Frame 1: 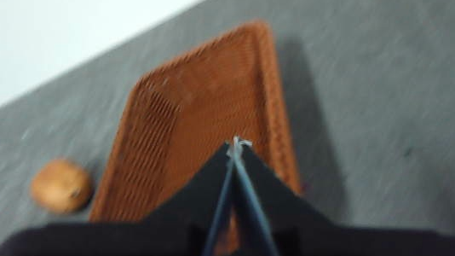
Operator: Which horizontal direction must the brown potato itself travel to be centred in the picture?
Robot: right
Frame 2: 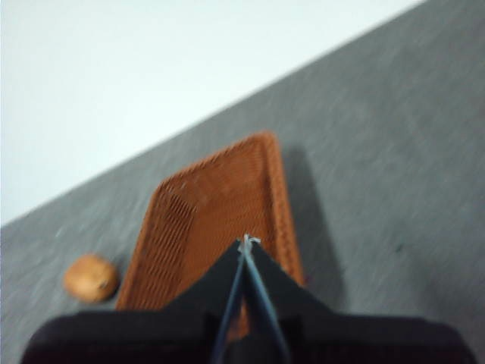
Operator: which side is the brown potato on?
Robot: left
